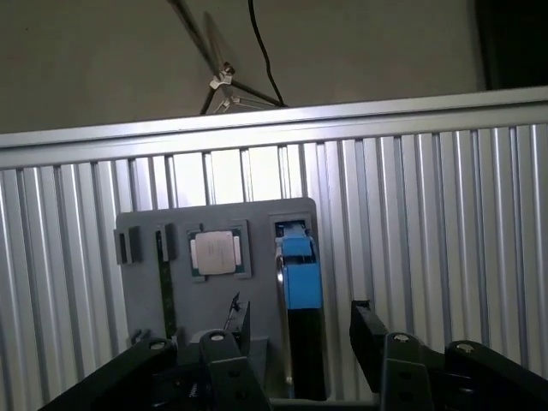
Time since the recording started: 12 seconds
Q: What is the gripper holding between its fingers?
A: The gripper doesn't appear to be holding anything.
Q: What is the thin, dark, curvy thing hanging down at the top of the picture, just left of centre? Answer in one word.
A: Cable
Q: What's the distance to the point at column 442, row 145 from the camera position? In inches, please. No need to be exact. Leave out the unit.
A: 14
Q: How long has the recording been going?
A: 12 seconds
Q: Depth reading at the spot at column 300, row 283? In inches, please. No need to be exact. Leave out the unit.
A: 8
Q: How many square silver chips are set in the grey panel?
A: One
